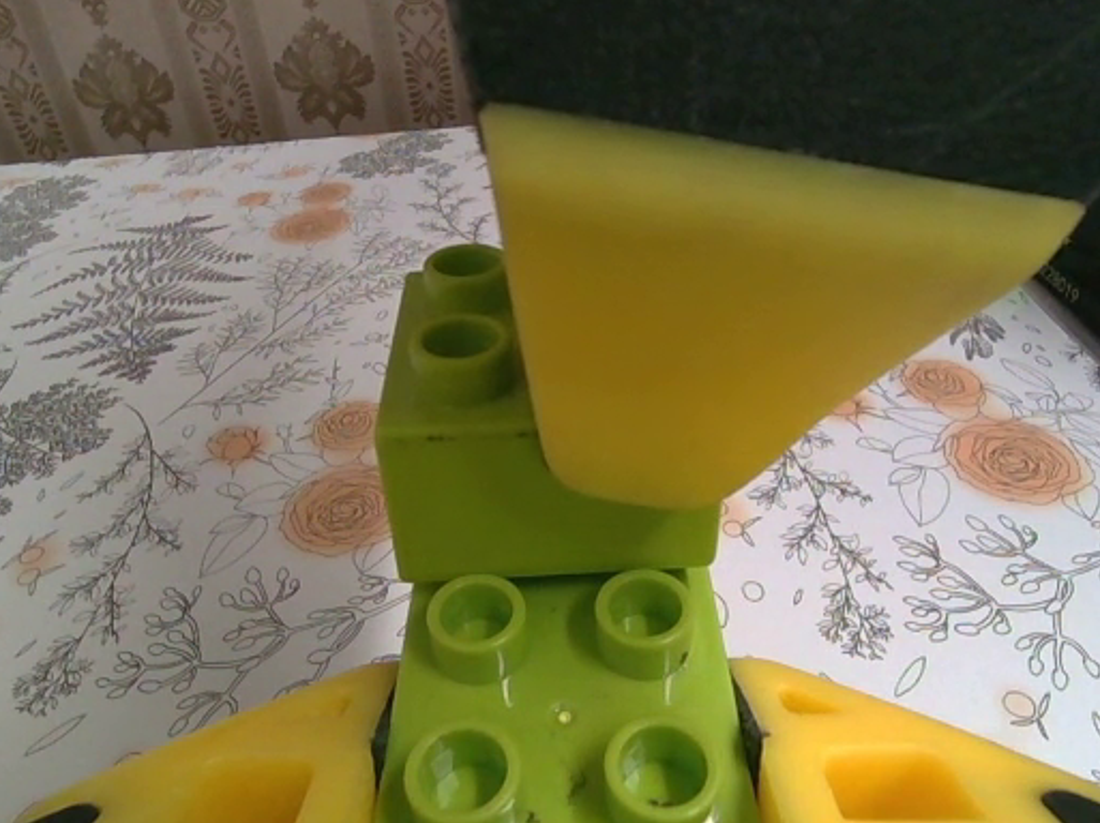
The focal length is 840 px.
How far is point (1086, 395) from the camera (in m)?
0.273
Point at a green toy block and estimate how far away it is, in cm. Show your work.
Position in the image: (565, 776)
Edge pixels: (389, 743), (740, 743)
Span in pixels = 740 − 389 = 351 px
Actual span ≈ 3.0 cm
Depth = focal length × actual span ÷ span in pixels = 840 × 3.0 ÷ 351 = 7.2 cm
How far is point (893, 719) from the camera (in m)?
0.076
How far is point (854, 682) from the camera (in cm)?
19.4
